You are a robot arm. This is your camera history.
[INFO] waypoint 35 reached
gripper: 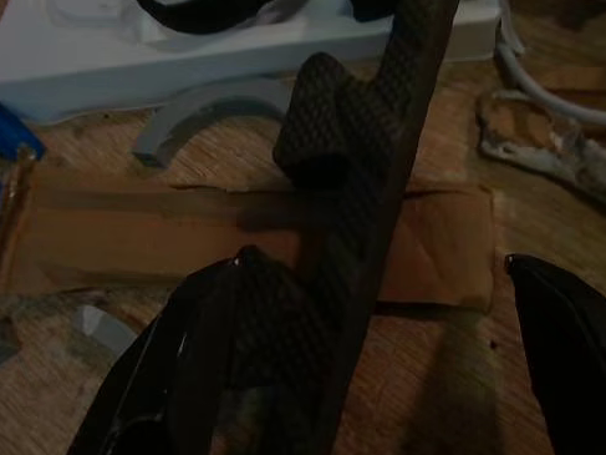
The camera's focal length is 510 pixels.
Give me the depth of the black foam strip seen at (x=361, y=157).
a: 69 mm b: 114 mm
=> b
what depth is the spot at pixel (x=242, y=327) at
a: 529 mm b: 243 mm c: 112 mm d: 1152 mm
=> c
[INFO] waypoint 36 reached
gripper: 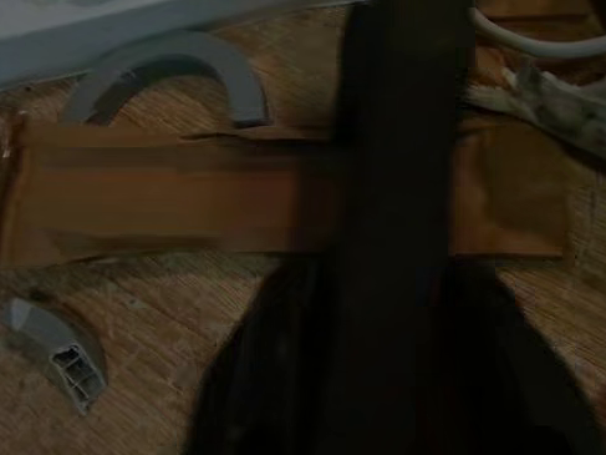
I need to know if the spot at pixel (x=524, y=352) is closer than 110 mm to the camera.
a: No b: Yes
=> b
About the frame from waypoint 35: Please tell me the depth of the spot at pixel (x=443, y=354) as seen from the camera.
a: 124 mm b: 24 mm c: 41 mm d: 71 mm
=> a
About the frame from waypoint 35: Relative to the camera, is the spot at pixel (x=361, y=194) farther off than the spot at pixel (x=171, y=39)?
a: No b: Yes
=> a
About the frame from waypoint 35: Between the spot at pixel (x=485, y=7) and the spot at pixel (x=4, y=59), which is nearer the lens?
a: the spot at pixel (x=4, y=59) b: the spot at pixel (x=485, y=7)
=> b
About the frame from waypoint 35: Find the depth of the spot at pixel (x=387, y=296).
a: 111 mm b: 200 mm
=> a
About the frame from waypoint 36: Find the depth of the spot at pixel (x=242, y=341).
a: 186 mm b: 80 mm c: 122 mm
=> b
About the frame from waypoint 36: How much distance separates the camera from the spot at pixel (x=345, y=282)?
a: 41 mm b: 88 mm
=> b
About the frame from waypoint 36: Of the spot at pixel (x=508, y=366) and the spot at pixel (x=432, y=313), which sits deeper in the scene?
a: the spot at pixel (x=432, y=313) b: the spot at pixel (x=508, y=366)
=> a
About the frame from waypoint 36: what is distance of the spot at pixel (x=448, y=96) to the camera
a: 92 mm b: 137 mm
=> a
